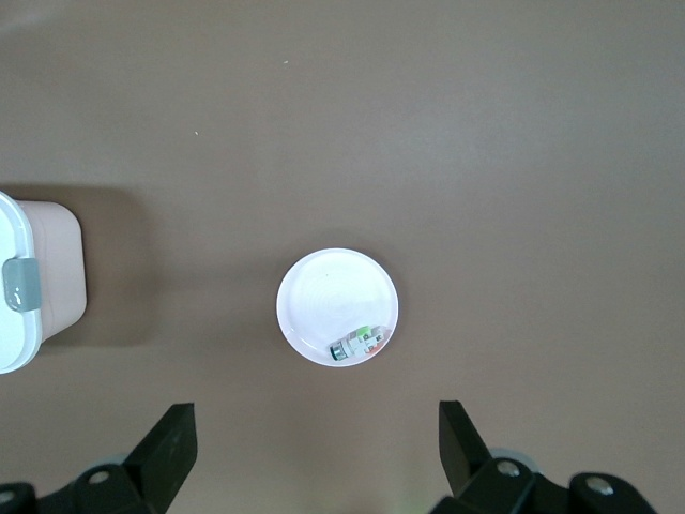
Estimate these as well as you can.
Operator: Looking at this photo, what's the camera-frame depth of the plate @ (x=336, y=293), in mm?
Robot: 637 mm
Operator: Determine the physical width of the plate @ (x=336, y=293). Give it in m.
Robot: 0.185 m
